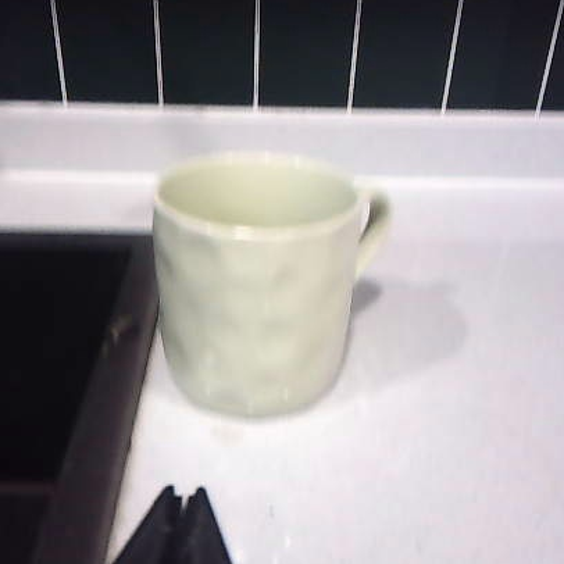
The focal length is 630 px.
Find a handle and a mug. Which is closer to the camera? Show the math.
Handle: at (379, 207), depth ~ 31.7 cm
Mug: at (263, 242), depth ~ 23.5 cm
Compare the depths: 23.5 < 31.7
Closer: mug
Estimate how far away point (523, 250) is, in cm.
43.1
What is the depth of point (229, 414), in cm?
28.2
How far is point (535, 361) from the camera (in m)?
0.321
